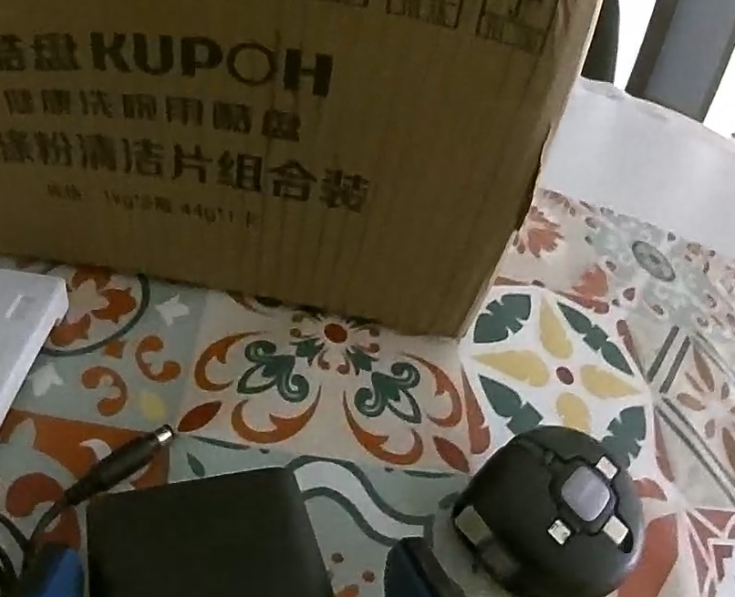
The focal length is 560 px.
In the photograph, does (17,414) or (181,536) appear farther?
(17,414)

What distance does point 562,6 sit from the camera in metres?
0.119

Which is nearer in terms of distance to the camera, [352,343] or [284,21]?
[284,21]

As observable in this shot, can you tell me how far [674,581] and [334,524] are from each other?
0.407 feet

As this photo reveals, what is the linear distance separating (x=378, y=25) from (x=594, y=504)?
0.133m

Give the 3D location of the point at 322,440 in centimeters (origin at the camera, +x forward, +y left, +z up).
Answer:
(16.4, 1.3, -4.2)

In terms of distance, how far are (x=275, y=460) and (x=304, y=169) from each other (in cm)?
8.4

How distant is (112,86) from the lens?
0.140 meters

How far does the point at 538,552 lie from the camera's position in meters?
0.130

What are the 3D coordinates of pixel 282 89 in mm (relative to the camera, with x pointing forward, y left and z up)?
(142, 20, 56)

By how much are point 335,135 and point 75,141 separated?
0.079 m

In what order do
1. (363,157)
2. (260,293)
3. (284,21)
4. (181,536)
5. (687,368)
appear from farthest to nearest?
(687,368) → (260,293) → (363,157) → (284,21) → (181,536)

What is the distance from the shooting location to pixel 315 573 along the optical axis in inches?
4.32

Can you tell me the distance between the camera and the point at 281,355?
0.184 metres

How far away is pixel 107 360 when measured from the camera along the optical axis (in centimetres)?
16.7

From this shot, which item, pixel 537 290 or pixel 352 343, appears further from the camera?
pixel 537 290

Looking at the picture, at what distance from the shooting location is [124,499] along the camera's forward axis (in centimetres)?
11.1

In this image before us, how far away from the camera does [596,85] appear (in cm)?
54.0

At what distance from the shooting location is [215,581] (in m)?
0.102

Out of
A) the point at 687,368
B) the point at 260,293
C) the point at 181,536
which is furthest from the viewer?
the point at 687,368

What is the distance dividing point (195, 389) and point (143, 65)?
99 millimetres

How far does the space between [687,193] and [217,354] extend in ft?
1.293

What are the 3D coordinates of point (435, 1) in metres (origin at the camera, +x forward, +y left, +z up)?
(0.122, -0.020, 0.072)
